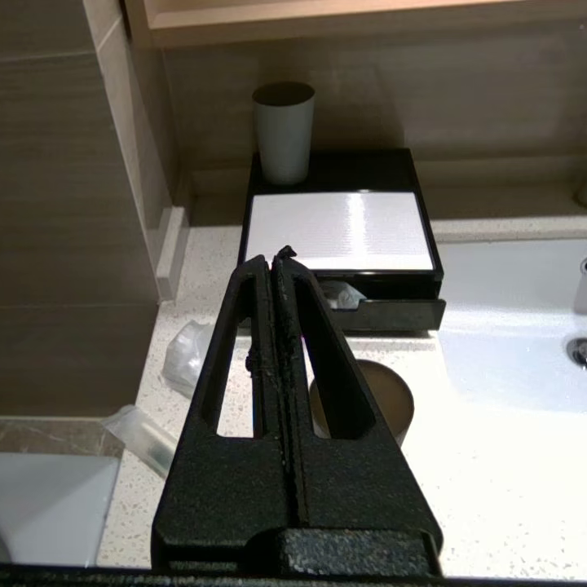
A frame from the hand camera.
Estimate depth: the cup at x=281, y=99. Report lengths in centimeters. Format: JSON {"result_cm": 64.9}
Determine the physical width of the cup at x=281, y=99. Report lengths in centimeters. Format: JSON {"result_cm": 6.6}
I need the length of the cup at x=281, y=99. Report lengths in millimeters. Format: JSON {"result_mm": 123}
